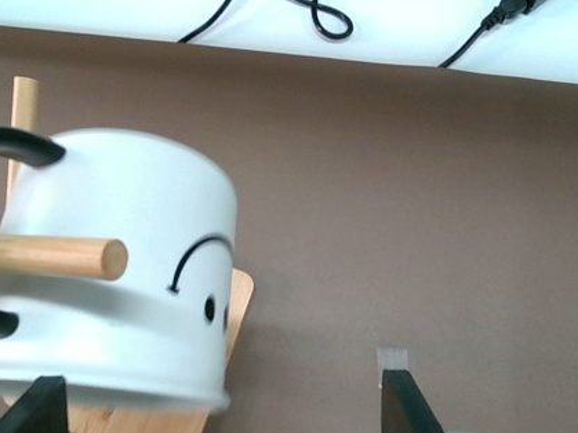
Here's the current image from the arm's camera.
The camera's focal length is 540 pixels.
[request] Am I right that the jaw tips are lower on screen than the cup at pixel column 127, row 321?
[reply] yes
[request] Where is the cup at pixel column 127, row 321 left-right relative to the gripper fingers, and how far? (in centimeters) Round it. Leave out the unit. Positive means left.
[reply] 3
